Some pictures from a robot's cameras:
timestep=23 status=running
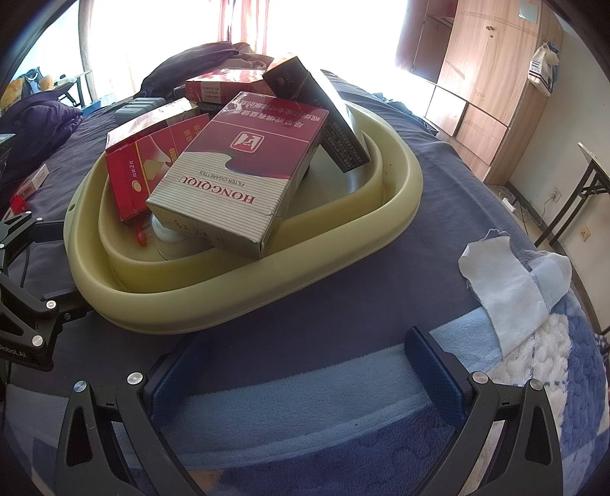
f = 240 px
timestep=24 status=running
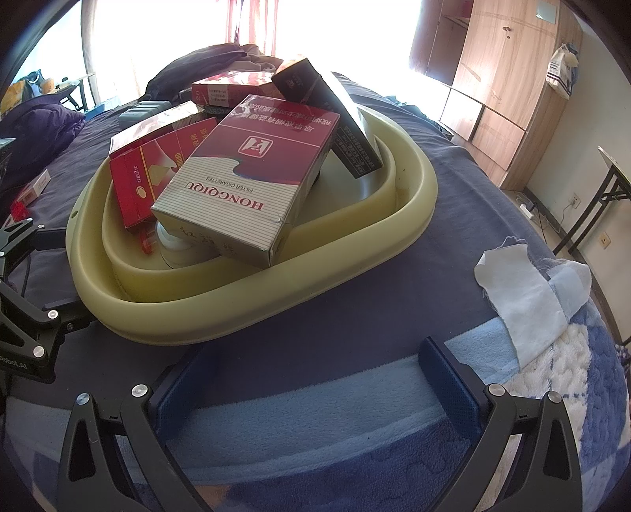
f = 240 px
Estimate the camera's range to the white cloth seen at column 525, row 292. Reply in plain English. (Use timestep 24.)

Roughly 122 mm from the viewpoint.

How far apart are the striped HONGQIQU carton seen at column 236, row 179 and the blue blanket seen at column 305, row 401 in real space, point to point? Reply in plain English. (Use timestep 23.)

That's roughly 91 mm.

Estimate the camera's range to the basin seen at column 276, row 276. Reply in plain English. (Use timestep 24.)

About 77 mm.

